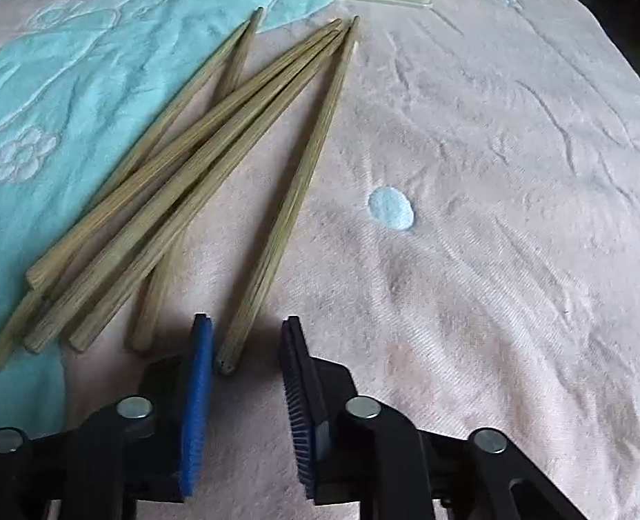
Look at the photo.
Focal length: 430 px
### Out of the surface at (566, 269) and the surface at (325, 412), which is closer in?
The surface at (325, 412) sits closer.

### Say whether the surface at (256, 103) is located less than 12 cm from the camera that shot this. Return a boolean.
false

### Can you tell how far the surface at (530, 445) is from the camera in cm? A rough figure will do.
Approximately 12 cm.

